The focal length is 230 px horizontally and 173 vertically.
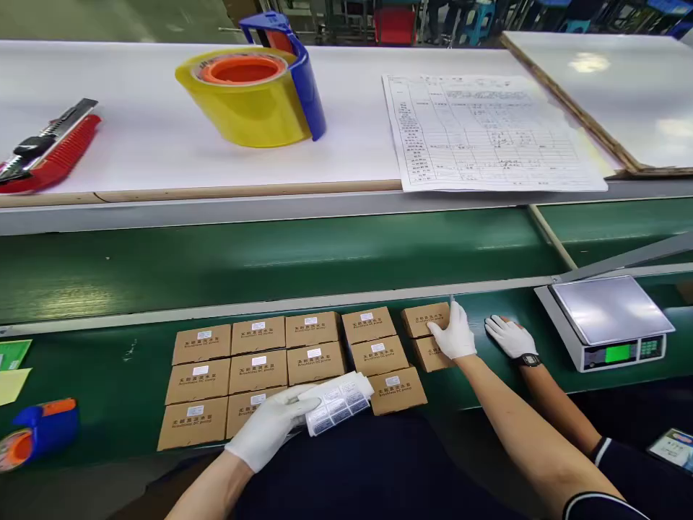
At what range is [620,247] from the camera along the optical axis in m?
0.67

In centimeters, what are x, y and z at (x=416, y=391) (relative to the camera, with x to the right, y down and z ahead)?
(15.9, 39.7, 48.3)

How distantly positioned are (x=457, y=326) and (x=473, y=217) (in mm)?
645

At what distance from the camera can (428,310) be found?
0.57m

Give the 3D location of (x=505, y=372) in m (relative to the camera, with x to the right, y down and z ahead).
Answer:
(0.450, 0.424, 0.564)

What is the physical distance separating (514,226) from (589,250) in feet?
0.95

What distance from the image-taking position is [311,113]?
0.801 ft

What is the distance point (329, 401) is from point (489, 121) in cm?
59.2

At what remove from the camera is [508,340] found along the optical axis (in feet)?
1.88

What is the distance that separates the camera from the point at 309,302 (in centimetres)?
61.4

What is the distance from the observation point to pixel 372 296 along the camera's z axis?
0.60 meters

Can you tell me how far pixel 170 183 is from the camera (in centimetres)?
27.1

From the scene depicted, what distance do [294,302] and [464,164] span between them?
552 mm

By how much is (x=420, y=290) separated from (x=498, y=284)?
0.27m

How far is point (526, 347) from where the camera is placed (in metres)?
0.56

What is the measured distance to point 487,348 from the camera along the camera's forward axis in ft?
2.00

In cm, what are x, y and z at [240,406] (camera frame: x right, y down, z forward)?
(-22.4, 42.4, 53.2)
